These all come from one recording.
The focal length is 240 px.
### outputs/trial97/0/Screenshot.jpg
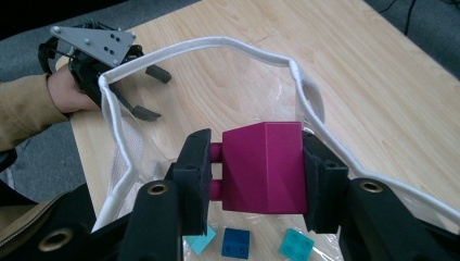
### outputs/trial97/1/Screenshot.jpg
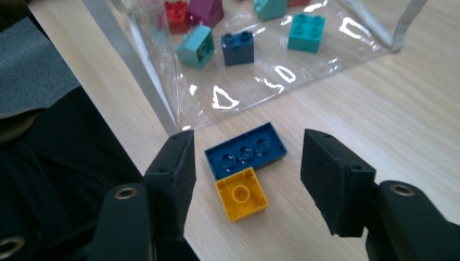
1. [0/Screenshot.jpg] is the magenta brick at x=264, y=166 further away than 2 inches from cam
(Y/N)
Y.
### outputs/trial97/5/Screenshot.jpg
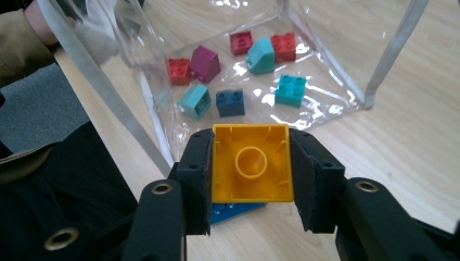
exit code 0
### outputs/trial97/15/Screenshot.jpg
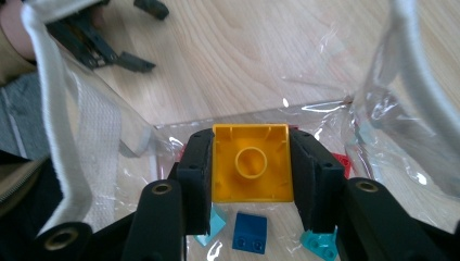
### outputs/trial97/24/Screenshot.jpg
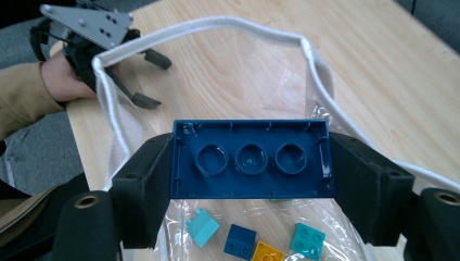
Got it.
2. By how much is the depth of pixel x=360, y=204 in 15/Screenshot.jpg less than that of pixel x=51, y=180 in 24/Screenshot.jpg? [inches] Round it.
37 inches.
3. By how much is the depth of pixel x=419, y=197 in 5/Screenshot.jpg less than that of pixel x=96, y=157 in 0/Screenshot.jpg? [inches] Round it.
5 inches.
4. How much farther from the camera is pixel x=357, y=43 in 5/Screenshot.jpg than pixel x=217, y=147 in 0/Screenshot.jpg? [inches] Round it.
8 inches.
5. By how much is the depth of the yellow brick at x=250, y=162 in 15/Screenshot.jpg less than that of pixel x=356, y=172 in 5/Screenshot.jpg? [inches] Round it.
6 inches.
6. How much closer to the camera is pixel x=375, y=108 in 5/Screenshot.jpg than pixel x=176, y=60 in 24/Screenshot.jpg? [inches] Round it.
5 inches.
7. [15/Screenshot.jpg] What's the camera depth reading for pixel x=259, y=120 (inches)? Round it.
11 inches.
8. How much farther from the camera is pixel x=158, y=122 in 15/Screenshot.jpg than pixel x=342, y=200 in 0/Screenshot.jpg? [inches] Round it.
8 inches.
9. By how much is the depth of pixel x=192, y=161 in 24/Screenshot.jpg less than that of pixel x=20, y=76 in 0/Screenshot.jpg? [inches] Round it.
46 inches.
